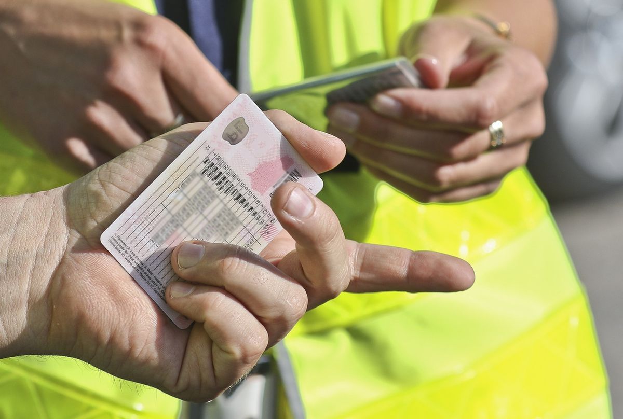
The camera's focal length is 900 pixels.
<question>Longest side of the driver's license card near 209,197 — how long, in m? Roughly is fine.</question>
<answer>0.08</answer>
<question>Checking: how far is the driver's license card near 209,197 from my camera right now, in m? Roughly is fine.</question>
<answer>0.37</answer>
